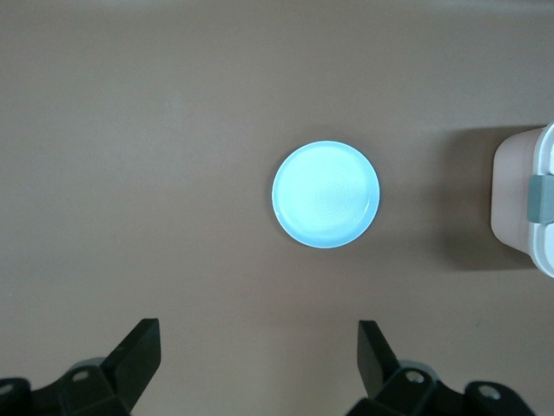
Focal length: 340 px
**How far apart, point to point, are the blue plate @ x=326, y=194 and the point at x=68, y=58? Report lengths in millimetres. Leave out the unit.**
500

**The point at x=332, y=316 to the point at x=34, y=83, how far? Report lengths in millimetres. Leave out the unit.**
670

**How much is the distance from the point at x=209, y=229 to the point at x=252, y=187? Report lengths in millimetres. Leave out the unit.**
109

